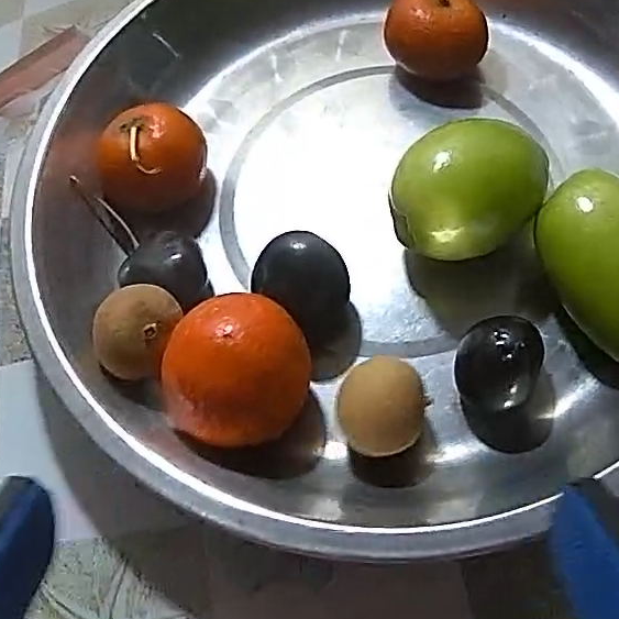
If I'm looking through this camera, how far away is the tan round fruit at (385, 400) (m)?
approximately 0.164 m
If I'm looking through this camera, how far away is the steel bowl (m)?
approximately 0.252 m
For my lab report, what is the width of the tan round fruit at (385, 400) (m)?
approximately 0.023 m
